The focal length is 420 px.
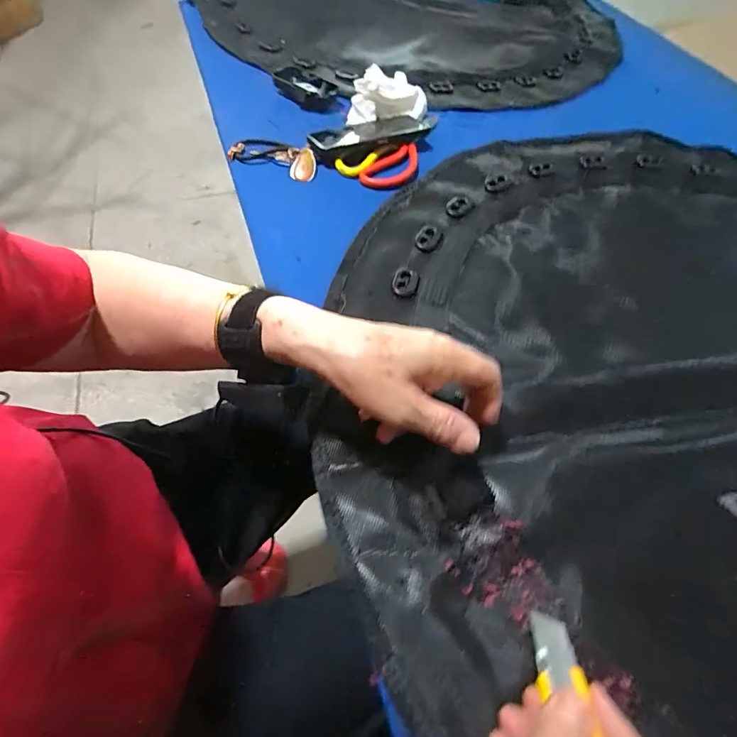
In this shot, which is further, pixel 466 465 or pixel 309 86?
pixel 309 86

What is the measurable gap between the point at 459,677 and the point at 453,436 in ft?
0.500

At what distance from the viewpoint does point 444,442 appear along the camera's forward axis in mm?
288

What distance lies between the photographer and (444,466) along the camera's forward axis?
13.33 inches

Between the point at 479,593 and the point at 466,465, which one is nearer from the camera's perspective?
the point at 479,593

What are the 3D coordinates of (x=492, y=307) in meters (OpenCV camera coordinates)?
(0.132, -0.065, 0.451)

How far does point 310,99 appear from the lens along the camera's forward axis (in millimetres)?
654

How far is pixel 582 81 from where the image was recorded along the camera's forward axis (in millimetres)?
815

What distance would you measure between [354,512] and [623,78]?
953 mm

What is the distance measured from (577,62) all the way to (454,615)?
1.018 m

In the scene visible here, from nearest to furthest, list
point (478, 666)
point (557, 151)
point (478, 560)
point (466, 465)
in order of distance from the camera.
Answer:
point (478, 666), point (478, 560), point (466, 465), point (557, 151)

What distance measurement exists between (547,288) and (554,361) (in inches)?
4.07

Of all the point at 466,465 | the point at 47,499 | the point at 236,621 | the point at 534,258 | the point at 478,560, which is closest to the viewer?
the point at 47,499

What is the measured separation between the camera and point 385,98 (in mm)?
619

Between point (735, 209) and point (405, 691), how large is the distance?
712 mm

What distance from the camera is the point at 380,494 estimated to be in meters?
0.332

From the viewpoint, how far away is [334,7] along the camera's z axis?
88.5 centimetres

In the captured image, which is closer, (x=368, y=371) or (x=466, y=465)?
(x=368, y=371)

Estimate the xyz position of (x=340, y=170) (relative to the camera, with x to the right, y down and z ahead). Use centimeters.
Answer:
(-3.8, -26.8, 57.1)

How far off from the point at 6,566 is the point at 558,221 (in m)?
0.607

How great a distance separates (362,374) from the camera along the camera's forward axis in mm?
268

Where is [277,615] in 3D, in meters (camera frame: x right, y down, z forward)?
(-0.094, 0.258, 0.441)

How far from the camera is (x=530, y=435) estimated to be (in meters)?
0.367
